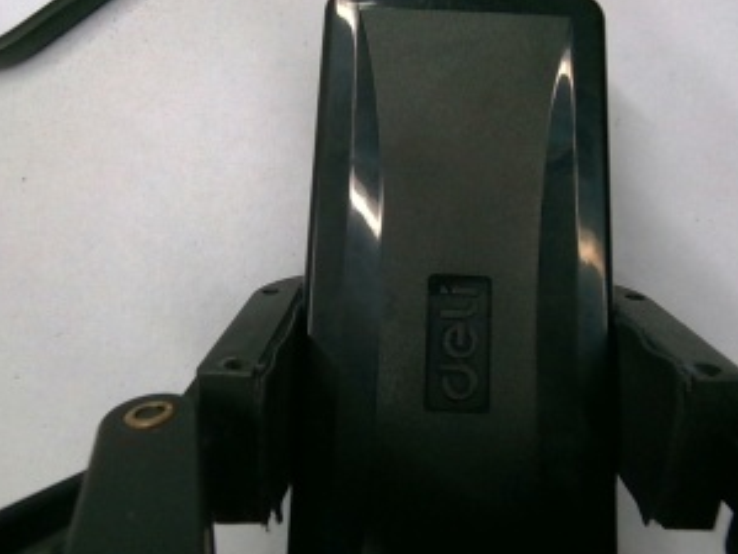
Question: Between the surface at 84,124 and the surface at 382,222, what's the distance?
Options: 4.9 centimetres | 8.0 centimetres
Answer: 8.0 centimetres

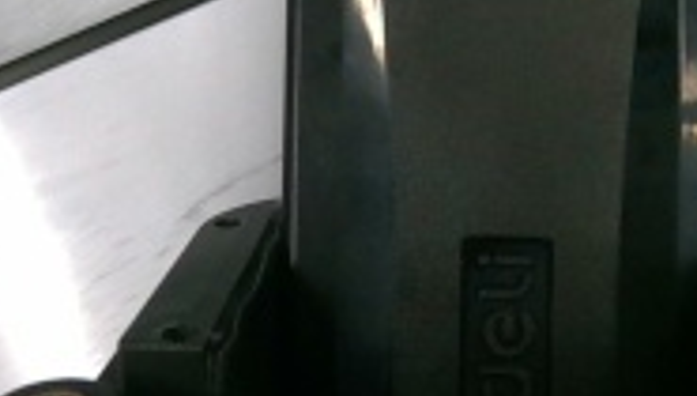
Question: Between the surface at 269,69 and the surface at 182,307, what's the distance?
Options: 3.8 centimetres | 5.5 centimetres
Answer: 5.5 centimetres

